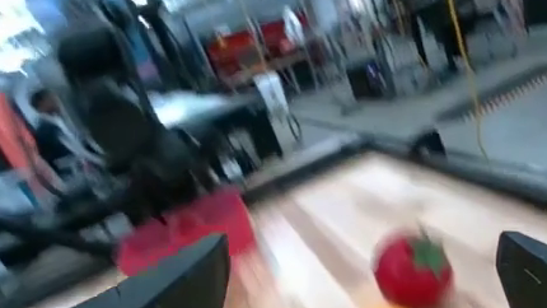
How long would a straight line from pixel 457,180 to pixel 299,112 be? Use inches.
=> 192.4 in.
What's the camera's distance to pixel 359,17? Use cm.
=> 522.6 cm.
